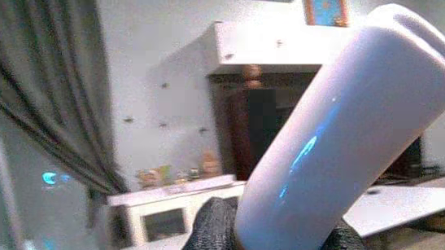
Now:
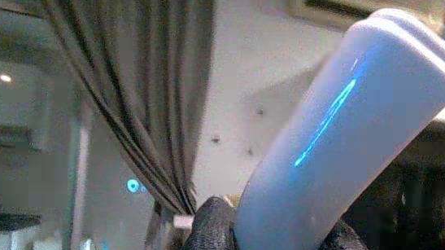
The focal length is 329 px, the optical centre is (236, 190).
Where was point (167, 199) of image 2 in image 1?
[98, 184]
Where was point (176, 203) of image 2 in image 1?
[107, 186]
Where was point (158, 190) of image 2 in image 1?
[87, 178]
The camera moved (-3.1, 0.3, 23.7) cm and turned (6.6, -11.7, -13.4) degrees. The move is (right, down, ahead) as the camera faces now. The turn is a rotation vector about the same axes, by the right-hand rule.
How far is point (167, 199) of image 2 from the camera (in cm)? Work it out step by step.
In image 1: (98, 184)
Lens distortion: small
Corrected for the turn = (98, 184) rotated by (-6.6, 11.7, 13.4) degrees = (172, 199)
Disparity in x = 172 - 167 = 5 px, too small to triangulate
Estimated depth ≈ 132.8 cm
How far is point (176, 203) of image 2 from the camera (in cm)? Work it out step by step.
In image 1: (107, 186)
Lens distortion: small
Corrected for the turn = (107, 186) rotated by (-6.6, 11.7, 13.4) degrees = (179, 202)
Disparity in x = 179 - 176 = 3 px, too small to triangulate
Estimated depth ≈ 133.5 cm
